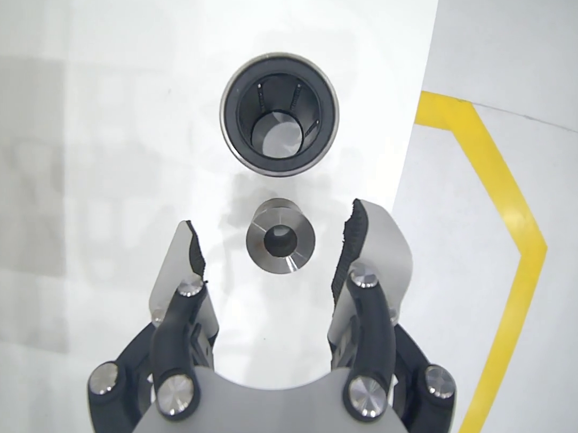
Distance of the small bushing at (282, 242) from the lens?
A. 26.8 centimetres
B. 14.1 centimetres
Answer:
B.
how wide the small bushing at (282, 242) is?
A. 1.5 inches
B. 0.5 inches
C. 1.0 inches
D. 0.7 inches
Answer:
A.
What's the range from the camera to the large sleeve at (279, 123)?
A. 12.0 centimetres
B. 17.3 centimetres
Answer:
B.
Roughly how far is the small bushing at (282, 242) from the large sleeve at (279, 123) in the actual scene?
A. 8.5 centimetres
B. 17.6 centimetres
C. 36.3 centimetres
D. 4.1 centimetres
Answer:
A.
